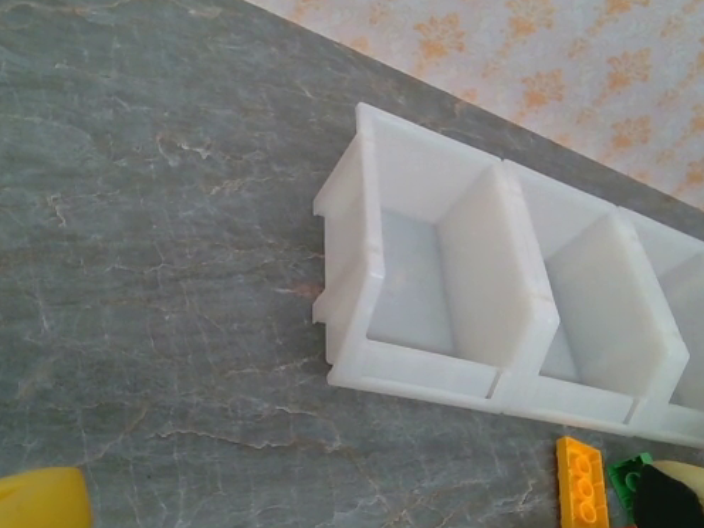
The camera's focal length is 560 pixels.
**Question:** How far does the camera sit from the spot at (532, 7) (centimeters)?
**Answer:** 57.2cm

**Question:** How far back from the lens is the spot at (638, 437) (centimeters)?
**Answer:** 43.5cm

**Question:** The spot at (217, 242) is how far from the camera (centimeters)?
**Answer:** 35.4cm

**Question:** As seen in the photo, which lies farther from the camera: the spot at (510, 356) or the spot at (4, 433)?
**Answer:** the spot at (510, 356)

**Question:** Using depth, how far is the spot at (217, 242) from the spot at (532, 7) (centimeters)?
**Answer:** 42.4cm

**Question:** Give the depth of the spot at (280, 474) relative to the camera. Give it in centimeters.
**Answer:** 28.6cm

